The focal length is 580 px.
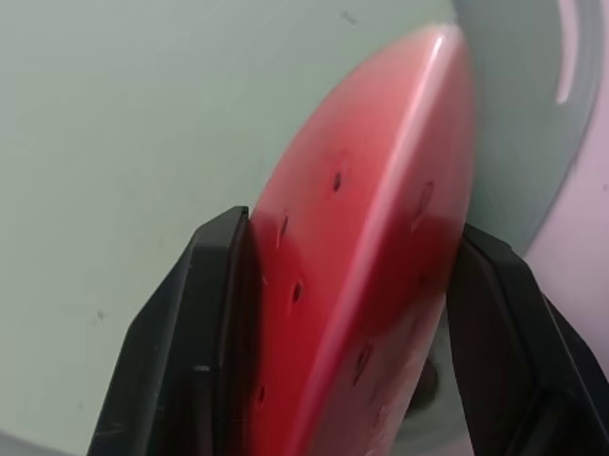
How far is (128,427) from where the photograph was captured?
72 mm

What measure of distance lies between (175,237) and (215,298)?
0.065m

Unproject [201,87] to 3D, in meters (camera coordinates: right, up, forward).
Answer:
(-0.026, 0.036, 0.144)

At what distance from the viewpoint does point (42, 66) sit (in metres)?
0.147

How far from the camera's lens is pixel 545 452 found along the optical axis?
8.5 centimetres

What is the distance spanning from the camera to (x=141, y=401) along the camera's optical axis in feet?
0.250

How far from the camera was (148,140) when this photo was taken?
14.8 centimetres

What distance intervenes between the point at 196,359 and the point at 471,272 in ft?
0.188

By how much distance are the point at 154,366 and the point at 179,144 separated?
79mm

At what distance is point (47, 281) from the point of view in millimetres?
159

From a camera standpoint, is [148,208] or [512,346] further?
[148,208]

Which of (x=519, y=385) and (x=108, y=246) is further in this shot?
(x=108, y=246)

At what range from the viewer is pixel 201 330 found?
8.5 cm

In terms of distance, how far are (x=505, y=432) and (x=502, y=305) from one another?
0.020m

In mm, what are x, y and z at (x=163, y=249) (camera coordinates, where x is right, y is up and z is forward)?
(-38, -6, 154)

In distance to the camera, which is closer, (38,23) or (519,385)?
(519,385)

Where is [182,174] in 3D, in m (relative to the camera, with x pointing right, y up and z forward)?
(-0.032, 0.014, 0.149)

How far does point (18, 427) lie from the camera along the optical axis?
0.562 ft

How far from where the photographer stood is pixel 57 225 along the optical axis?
6.13 inches
